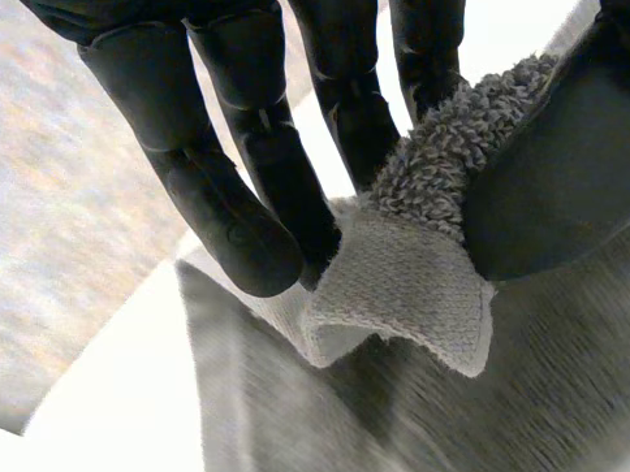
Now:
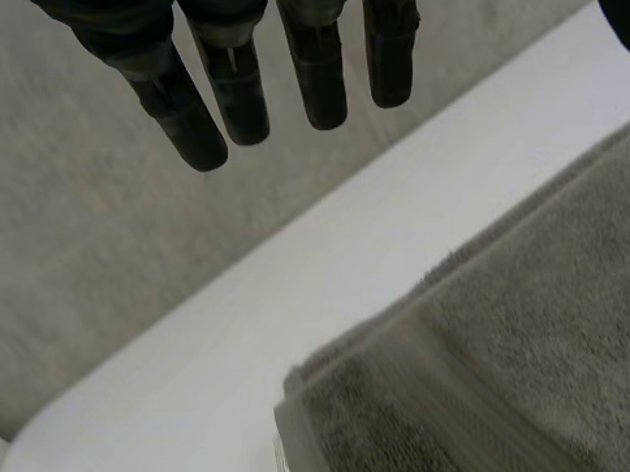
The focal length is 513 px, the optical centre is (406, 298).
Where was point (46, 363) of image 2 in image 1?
[36, 353]
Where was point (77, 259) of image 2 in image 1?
[38, 244]
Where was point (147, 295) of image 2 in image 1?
[119, 269]
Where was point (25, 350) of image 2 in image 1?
[12, 344]
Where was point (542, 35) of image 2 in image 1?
out of view
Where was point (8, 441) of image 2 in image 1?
[19, 434]
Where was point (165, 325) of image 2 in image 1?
[143, 294]
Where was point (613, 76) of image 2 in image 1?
out of view
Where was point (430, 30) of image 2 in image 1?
out of view
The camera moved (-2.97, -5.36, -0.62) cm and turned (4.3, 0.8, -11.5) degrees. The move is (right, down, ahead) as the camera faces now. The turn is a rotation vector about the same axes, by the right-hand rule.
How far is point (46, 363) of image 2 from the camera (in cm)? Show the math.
Match in image 1: (36, 353)
Lens distortion: small
With the camera's turn undone = (36, 353) rotated by (-4.3, -0.8, 11.5) degrees = (15, 316)
Disparity in y = 316 − 363 = -47 px
Pixels from centre = 316 − 298 = 18 px
Depth = (focal length × move down − pixels from centre × move ahead) / disparity = (513 × (-5.36) − 18 × (-0.62)) / (-47) = (-2749.68 − (-11.16)) / (-47) = -2738.52 / (-47) = 58.3 cm
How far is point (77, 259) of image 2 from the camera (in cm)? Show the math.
Match in image 1: (38, 244)
Lens distortion: small
With the camera's turn undone = (38, 244) rotated by (-4.3, -0.8, 11.5) degrees = (45, 209)
Disparity in y = 209 − 259 = -50 px
Pixels from centre = 209 − 298 = -89 px
Depth = (focal length × move down − pixels from centre × move ahead) / disparity = (513 × (-5.36) − (-89) × (-0.62)) / (-50) = (-2749.68 − 55.18) / (-50) = -2804.86 / (-50) = 56.1 cm
